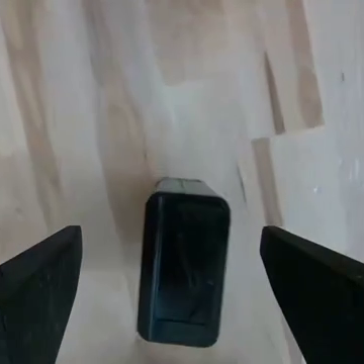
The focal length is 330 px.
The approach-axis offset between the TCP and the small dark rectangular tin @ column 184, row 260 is 6 mm.
